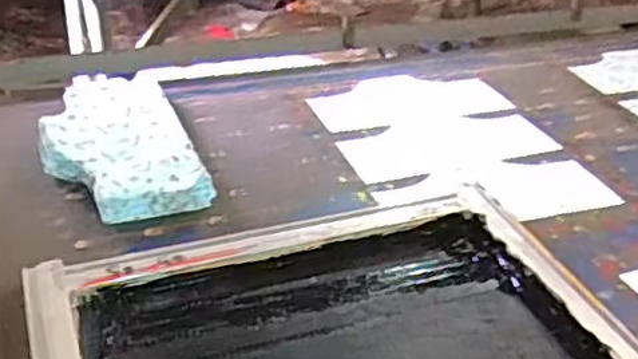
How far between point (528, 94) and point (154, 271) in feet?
2.608

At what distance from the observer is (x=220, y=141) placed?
44.67 inches

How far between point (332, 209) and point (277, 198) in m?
0.072

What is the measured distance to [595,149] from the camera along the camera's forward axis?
117.9 centimetres

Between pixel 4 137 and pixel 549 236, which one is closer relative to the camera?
pixel 549 236

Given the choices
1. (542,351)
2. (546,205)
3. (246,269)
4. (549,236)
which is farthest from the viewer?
(546,205)

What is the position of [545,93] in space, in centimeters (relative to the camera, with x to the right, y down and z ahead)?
(39.9, -15.2, 136.9)

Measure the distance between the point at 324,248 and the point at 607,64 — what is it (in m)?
0.894

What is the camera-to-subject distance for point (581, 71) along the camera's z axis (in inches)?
59.40

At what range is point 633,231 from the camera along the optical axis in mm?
977

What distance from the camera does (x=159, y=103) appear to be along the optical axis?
1173 mm

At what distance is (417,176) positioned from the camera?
107.0cm

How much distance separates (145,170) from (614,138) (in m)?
0.724

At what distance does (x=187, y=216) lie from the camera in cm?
96.0

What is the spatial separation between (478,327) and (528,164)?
0.395m

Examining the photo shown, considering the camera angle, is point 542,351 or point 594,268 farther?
point 594,268

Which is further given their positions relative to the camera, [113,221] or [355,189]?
[355,189]

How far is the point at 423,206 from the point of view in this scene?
0.948 meters

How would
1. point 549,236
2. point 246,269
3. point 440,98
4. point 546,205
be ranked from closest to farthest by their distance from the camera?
point 246,269 → point 549,236 → point 546,205 → point 440,98

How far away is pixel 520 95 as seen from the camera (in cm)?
134.9

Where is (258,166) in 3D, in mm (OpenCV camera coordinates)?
(-83, -17, 1076)

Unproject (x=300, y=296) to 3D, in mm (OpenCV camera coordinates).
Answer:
(-20, 126, 837)

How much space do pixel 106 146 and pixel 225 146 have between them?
171 millimetres
